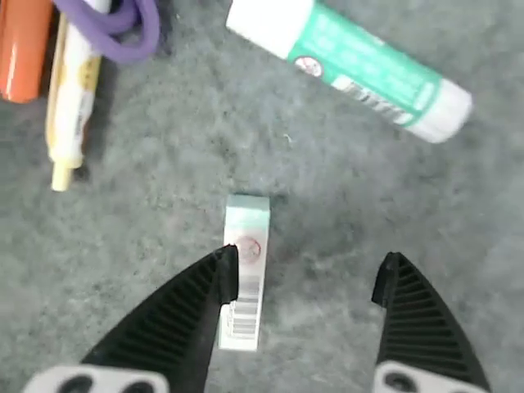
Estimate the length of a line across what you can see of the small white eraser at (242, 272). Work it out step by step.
Physical span ≈ 6.3 cm
Edges: (236, 350), (249, 195)
Span in the image = √((249 - 236)² + (350 - 195)²) = 156 px
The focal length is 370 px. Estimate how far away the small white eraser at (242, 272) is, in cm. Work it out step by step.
Distance from the camera = focal length · physical span / span in the image = 370 · 6.3 / 156 = 14.9 cm
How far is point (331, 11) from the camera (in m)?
0.115
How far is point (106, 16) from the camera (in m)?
0.115
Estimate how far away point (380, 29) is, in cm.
13.2
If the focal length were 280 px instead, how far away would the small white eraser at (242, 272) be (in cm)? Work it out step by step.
Distance from the camera = focal length · physical span / span in the image = 280 · 6.3 / 156 = 11.3 cm
